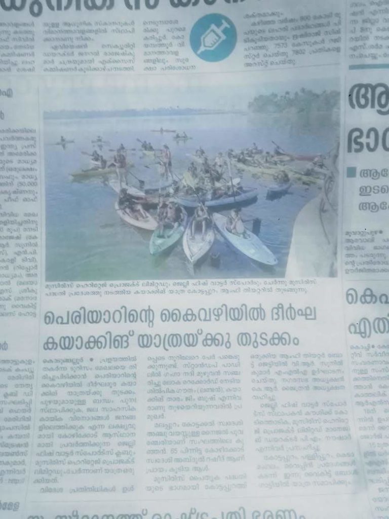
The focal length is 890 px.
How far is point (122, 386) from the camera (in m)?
0.367
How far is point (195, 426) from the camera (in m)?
0.365
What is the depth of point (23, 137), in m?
0.375
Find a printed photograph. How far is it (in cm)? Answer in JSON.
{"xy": [192, 179], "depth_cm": 37.5}
